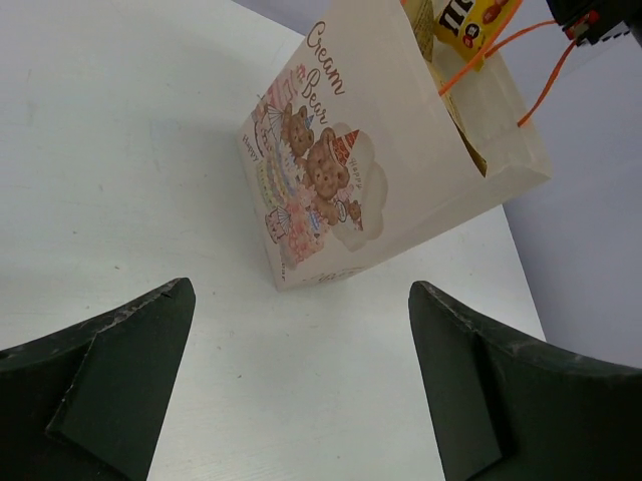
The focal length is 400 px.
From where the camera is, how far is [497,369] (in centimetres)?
7.8

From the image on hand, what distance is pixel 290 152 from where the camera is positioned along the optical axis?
1.316 feet

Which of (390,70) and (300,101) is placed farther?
(300,101)

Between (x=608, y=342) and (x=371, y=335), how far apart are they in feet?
1.71

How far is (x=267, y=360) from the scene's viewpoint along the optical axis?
41.0 centimetres

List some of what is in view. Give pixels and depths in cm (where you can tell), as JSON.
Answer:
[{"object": "orange cord handles", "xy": [461, 73]}, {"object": "bag", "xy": [371, 170], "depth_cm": 31.1}, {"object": "yellow packet", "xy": [471, 20], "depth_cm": 32.3}]

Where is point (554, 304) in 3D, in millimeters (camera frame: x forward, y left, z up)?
(799, -492, -123)

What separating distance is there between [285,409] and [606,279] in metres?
0.67

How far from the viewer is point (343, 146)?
334 millimetres

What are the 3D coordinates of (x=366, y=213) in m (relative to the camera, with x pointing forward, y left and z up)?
(0.321, -0.043, 0.025)

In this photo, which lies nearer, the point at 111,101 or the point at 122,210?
the point at 122,210

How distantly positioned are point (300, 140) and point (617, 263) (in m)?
0.68

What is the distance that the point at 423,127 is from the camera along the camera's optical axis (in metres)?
0.27

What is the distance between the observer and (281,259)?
0.43 meters

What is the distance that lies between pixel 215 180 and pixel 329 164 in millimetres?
164

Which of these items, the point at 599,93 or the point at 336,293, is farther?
the point at 599,93

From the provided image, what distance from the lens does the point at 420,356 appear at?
0.13 m

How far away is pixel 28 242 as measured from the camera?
32.6 cm
